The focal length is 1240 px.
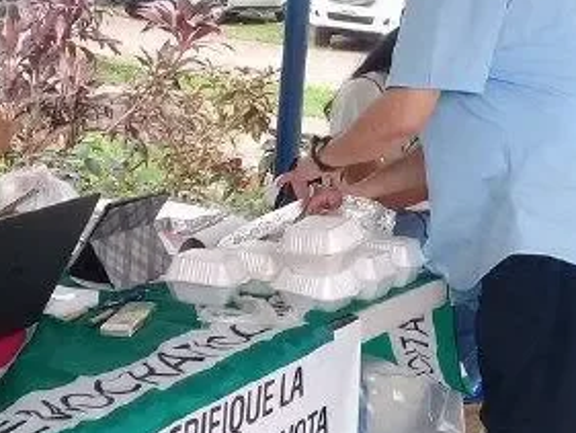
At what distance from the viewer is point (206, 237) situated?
2840 millimetres

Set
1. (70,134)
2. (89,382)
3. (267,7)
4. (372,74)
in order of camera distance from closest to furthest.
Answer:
(89,382), (372,74), (70,134), (267,7)

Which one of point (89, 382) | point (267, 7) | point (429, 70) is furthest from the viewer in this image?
point (267, 7)

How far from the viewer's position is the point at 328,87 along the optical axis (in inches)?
522

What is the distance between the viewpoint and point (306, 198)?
9.48 ft

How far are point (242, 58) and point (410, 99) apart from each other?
43.4 ft

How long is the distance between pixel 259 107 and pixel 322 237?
165 inches

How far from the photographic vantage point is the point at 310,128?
33.2 feet

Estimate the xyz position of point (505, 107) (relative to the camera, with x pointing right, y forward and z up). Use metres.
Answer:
(0.43, 2.44, 0.22)

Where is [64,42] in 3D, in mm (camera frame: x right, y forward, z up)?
(-1084, 6034, 848)

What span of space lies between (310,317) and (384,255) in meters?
0.31

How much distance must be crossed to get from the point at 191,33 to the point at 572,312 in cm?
401

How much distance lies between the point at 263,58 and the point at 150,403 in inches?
550

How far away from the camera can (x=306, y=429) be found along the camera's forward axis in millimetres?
2400

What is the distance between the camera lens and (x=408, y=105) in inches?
95.7

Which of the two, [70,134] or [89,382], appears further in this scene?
[70,134]

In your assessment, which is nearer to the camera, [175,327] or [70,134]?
[175,327]

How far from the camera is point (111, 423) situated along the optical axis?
6.03 ft

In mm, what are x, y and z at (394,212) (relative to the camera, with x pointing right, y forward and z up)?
(284, 3286, 11)

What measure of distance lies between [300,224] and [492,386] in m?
0.52

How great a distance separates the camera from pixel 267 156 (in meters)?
5.52

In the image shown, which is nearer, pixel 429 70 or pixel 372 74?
pixel 429 70

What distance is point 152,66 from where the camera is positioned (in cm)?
628
